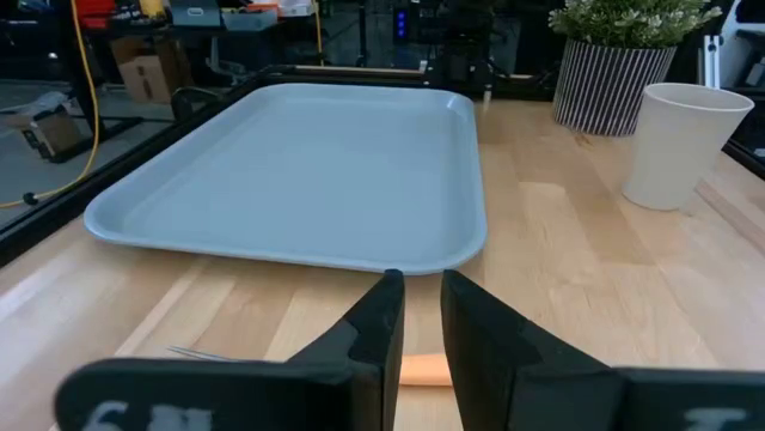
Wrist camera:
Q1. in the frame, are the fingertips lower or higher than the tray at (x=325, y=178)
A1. Lower.

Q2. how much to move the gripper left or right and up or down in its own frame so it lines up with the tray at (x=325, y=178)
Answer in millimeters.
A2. 80 left, then 52 down

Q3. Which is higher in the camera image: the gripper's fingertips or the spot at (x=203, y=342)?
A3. The gripper's fingertips.

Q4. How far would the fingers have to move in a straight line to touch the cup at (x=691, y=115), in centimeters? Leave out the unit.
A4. 35.4

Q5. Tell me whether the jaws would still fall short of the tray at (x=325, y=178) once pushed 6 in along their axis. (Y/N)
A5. Y.

